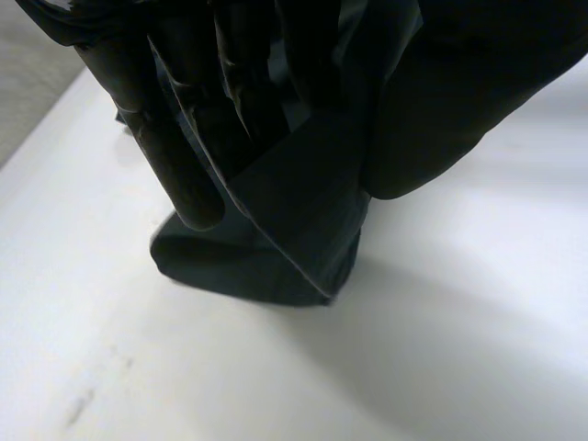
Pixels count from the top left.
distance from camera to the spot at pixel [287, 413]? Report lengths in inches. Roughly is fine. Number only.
8
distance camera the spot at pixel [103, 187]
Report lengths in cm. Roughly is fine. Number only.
40
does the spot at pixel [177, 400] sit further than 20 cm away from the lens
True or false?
True
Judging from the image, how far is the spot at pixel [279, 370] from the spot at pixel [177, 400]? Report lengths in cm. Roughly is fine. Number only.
7
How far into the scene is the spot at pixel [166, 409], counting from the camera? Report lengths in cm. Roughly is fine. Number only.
24
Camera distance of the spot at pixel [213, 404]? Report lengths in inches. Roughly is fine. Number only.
9
